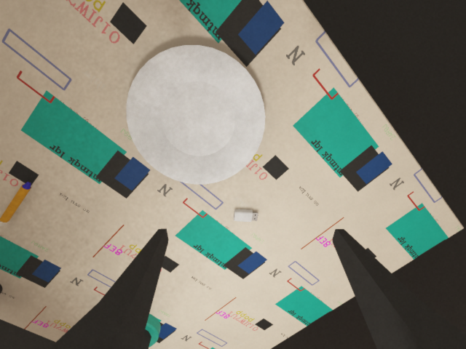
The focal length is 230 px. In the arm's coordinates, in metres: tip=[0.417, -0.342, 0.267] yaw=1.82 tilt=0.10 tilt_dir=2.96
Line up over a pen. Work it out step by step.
Pen: pixel (15, 203)
Spot straight below the gripper: (233, 139)
Error right in the picture ≈ -0.299 m
Error up in the picture ≈ -0.086 m
Picture right, in the arm's axes = (cos(yaw), sin(yaw)) = (cos(1.82), sin(1.82)) = (-0.247, 0.969)
Picture up, in the arm's axes = (-sin(yaw), cos(yaw)) = (-0.969, -0.247)
Move = error right · picture right + error up · picture up = -0.299 · (-0.247, 0.969) + (-0.086) · (-0.969, -0.247) = (0.157, -0.268) m
Target = tip + move = (0.417, -0.342) + (0.157, -0.268) = (0.574, -0.610) m
Length of the move = √(0.157² + (-0.268)²) = 0.311 m
Already lined up (within 0.02 m)? 0.311 ≥ 0.02, so no
